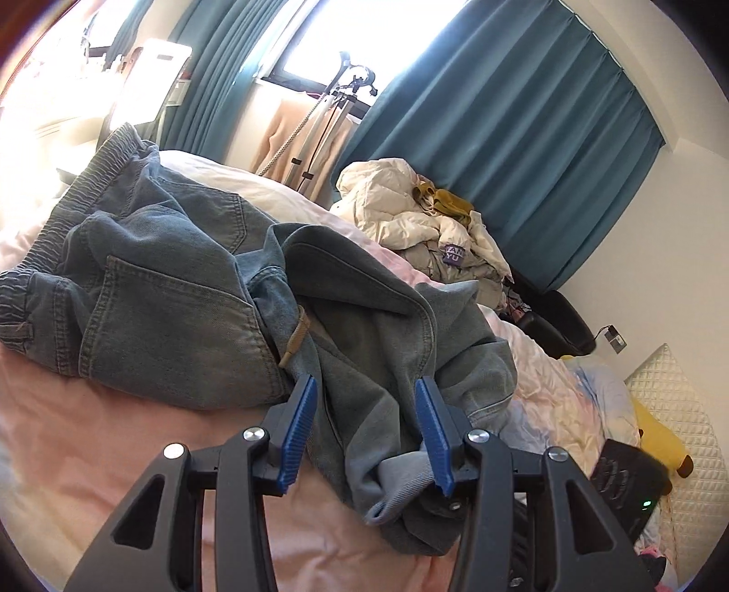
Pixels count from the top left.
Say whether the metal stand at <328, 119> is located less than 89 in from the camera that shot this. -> Yes.
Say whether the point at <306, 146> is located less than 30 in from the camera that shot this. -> No.
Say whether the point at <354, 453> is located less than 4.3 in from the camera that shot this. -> No.
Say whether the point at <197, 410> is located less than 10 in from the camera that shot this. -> Yes.
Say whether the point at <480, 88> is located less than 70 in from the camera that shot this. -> Yes.
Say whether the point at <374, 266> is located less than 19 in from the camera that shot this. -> Yes.
